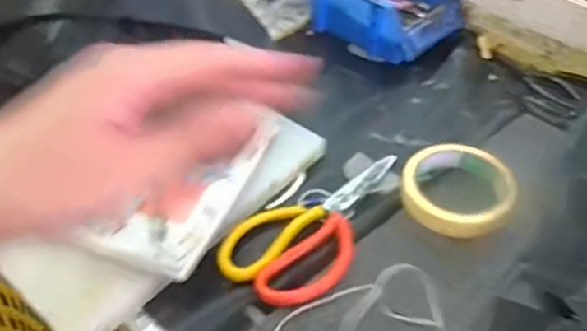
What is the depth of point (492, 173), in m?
0.502
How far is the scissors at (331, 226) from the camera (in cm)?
50.8
